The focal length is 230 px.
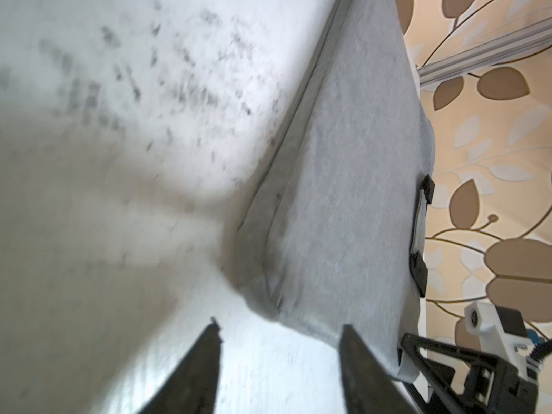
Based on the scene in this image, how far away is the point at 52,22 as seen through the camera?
81 mm

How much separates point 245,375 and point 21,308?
4.23 inches

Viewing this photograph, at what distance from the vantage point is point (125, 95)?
0.10 m

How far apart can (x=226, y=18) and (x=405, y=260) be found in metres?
0.30

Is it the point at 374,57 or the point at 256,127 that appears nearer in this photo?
the point at 256,127

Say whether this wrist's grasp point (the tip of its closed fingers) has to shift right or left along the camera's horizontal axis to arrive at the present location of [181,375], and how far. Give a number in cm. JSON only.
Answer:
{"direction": "left", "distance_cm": 3.0}

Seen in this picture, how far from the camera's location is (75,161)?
0.08 meters

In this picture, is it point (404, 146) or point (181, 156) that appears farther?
point (404, 146)

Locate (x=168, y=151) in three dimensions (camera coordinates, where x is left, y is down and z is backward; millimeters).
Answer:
(49, -24, -107)

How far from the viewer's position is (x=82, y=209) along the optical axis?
8.5cm

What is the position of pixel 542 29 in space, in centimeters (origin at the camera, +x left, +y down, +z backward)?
(-54.5, -33.8, -45.6)

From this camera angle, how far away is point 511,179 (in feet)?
1.59

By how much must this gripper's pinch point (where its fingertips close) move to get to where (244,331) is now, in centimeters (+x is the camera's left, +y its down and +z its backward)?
(2.1, 1.8, -4.1)

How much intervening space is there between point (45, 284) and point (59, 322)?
0.043 ft

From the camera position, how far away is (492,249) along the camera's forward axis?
493mm

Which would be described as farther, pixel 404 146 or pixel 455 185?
pixel 455 185

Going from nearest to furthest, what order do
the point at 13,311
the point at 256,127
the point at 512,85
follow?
the point at 13,311 < the point at 256,127 < the point at 512,85

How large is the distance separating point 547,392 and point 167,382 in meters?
0.70

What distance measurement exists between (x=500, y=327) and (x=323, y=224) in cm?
28.9

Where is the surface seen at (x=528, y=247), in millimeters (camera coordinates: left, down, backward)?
(-513, 77, -457)

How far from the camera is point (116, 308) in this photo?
0.298 feet

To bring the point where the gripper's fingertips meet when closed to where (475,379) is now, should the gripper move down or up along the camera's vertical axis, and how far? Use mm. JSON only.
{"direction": "down", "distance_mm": 110}

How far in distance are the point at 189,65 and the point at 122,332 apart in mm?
117

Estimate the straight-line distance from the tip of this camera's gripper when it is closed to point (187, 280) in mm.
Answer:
50

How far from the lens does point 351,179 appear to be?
177mm

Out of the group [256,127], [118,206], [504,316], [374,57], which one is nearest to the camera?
[118,206]

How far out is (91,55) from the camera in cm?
8.8
